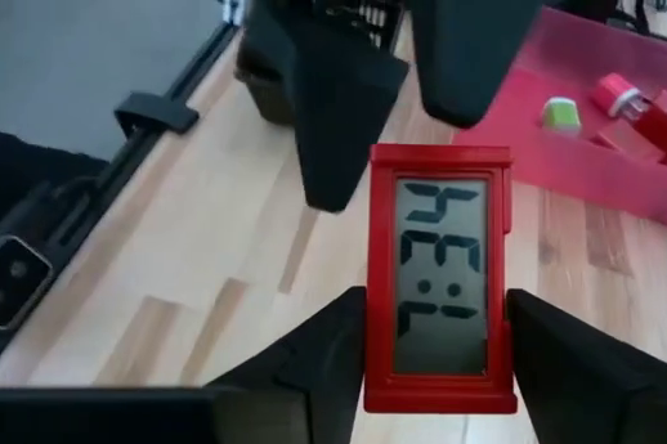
horizontal and vertical end effector correction for the pink tray at (576,50) (inches): right by 7.2 / up by 3.3
the pink tray at (576,50) ahead of fingertips along the tool axis (inches): 15.6
finger-to-small red clock at (439,348) gap (inches): 0.6
